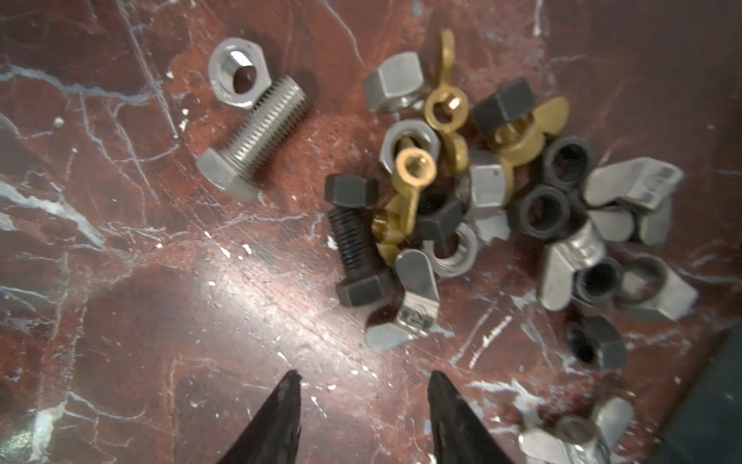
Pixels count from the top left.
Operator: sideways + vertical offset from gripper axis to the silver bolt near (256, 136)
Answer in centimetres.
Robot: left: 4.4 cm, up: 7.3 cm
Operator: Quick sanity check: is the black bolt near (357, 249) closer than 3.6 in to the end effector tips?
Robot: yes
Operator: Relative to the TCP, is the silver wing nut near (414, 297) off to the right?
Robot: yes
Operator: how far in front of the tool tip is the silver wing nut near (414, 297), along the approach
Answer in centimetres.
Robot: 2.9 cm
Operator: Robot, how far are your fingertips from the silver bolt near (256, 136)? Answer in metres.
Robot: 0.098 m
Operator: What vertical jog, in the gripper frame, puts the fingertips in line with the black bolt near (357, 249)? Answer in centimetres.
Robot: up: 3.2 cm
